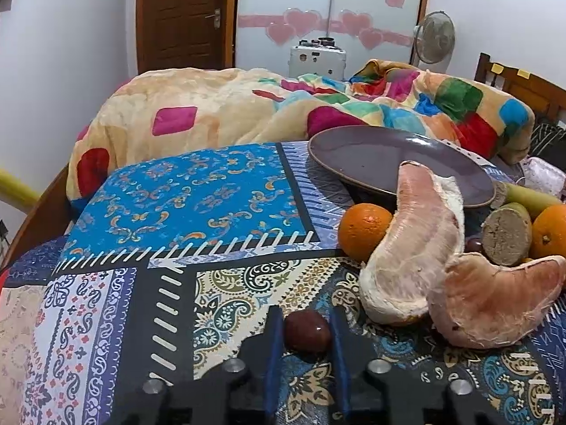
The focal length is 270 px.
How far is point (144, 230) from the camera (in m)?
0.174
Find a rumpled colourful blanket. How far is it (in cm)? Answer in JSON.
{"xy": [263, 104], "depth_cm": 50.7}
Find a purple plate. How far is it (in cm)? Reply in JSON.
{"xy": [373, 156], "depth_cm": 27.7}
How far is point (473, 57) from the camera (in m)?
1.218
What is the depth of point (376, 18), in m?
1.500
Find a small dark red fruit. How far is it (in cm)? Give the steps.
Pixel: (307, 337)
Edges: (307, 309), (307, 352)
Span in the image = 352 - 309 = 43 px
Physical span ≈ 1.9 cm
Depth = focal length · physical span / span in the image = 270 · 1.9 / 43 = 11.9 cm
